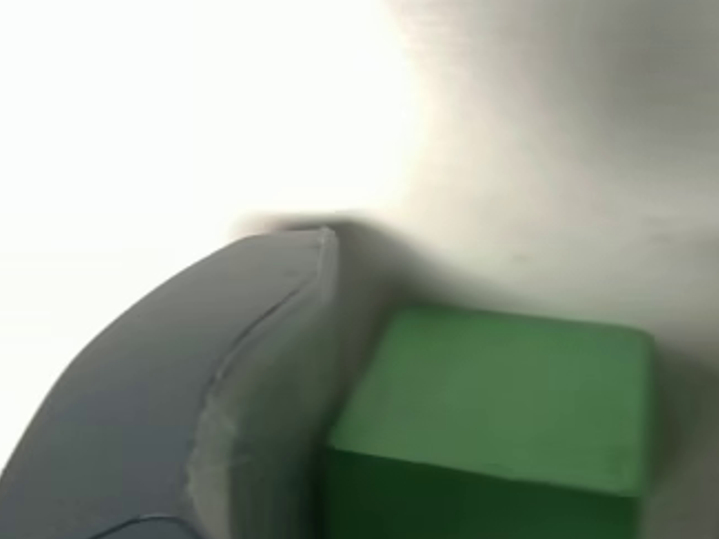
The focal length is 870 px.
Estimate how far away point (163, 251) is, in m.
0.15
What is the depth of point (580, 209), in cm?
12.5
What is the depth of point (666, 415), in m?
0.14
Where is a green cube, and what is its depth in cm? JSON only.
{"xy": [491, 440], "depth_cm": 11.2}
